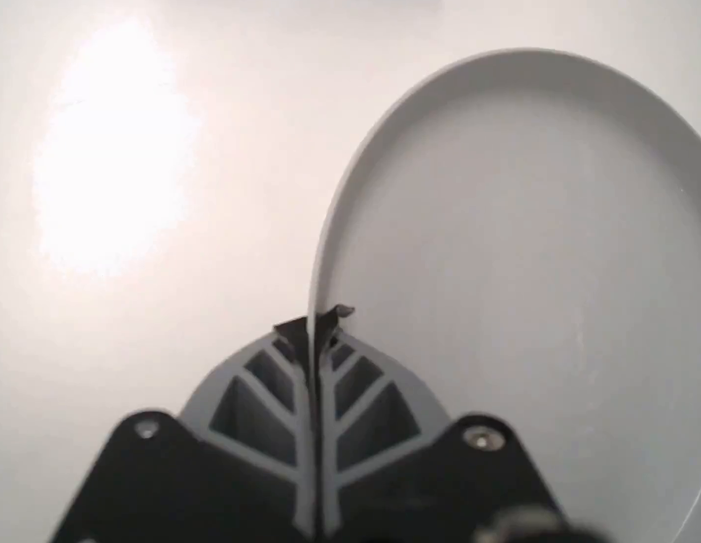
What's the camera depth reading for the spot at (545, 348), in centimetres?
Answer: about 15.4 cm
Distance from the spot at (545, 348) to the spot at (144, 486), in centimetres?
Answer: about 12.7 cm
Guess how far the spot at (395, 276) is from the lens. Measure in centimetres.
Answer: about 14.1 cm
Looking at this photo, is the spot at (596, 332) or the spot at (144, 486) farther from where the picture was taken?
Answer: the spot at (596, 332)
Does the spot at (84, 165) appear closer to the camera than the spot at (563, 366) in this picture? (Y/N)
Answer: Y
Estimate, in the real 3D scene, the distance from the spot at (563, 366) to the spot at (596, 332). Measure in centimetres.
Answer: about 1.7 cm
